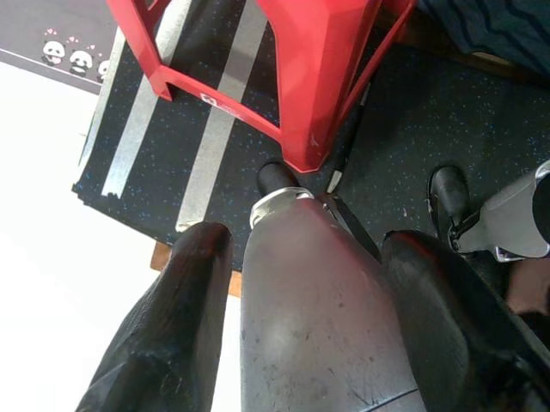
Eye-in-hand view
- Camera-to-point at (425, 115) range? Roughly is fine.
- 639 millimetres
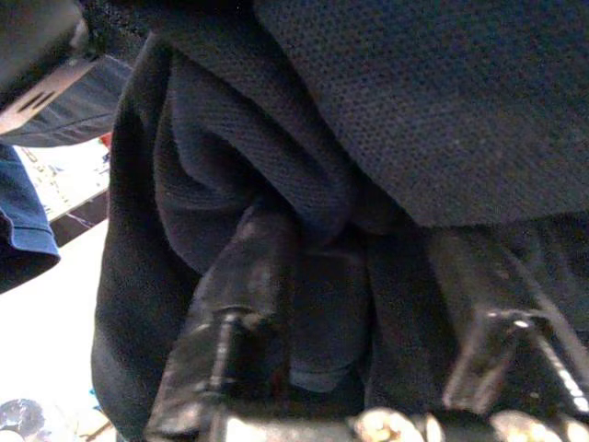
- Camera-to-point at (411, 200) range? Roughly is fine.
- 60 millimetres
